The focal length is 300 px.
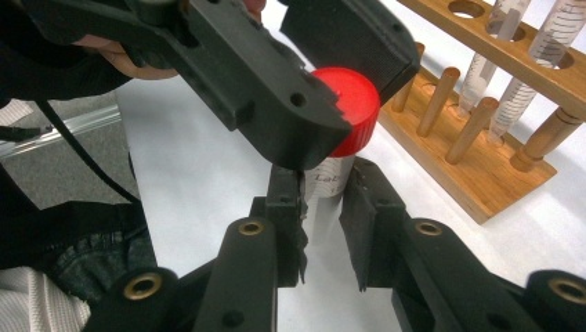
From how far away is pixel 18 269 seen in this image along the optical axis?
0.241m

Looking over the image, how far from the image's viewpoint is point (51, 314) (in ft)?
0.692

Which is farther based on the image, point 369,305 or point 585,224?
point 585,224

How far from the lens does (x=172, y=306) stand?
0.054m

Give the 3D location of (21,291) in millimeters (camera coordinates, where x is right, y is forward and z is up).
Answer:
(-204, 225, -95)

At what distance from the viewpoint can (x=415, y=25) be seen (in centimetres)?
34.0

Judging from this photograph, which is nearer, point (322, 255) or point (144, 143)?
point (322, 255)

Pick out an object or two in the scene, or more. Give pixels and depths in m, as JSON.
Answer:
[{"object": "red cap", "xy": [353, 96], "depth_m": 0.068}]

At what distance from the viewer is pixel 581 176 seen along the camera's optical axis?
22.1 centimetres

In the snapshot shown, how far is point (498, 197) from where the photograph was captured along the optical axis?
197 millimetres

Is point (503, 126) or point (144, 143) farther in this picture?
point (144, 143)

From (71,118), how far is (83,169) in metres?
0.275

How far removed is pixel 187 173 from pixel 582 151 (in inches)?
12.19

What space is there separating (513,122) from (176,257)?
24.4cm

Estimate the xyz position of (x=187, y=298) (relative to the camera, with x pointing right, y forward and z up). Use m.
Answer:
(-0.022, 0.062, -0.027)

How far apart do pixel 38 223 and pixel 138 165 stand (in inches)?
4.84

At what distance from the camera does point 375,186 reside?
0.083m

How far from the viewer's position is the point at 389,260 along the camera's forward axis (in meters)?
0.078
